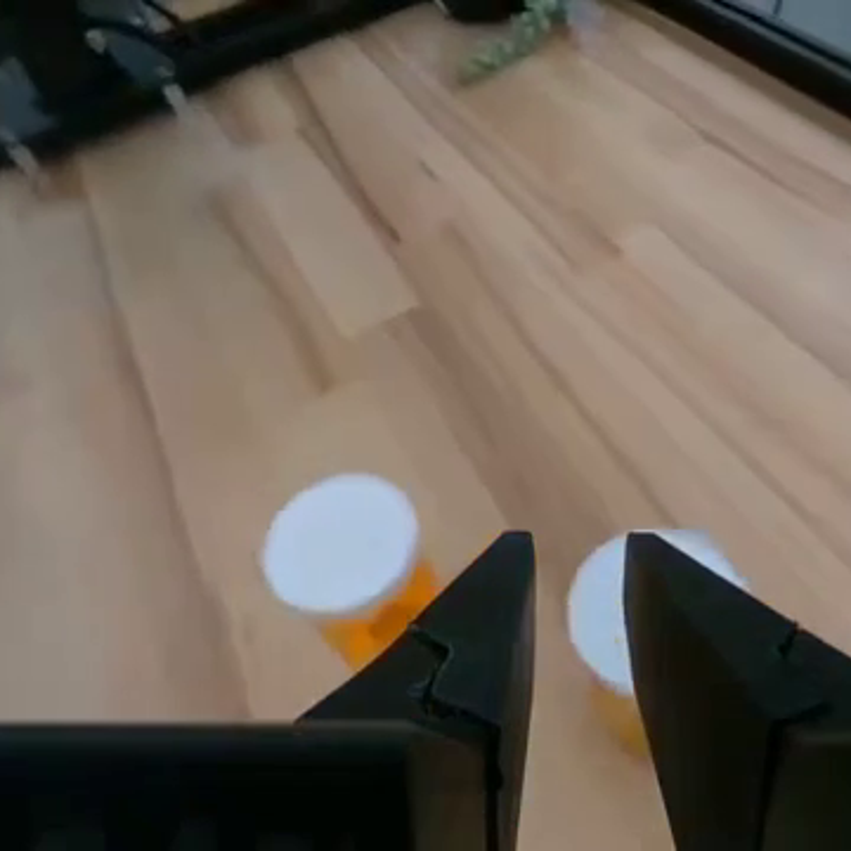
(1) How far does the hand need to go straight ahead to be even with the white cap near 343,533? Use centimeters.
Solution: The approach depth from the fingertips to the white cap near 343,533 is about 9.8cm.
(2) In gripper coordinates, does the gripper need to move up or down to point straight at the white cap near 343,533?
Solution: To aim directly at the white cap near 343,533, the end effector must shift, in its own frame, down.
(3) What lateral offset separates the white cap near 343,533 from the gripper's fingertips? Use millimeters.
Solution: The side-to-side move that centers the gripper on the white cap near 343,533 is 58mm left.
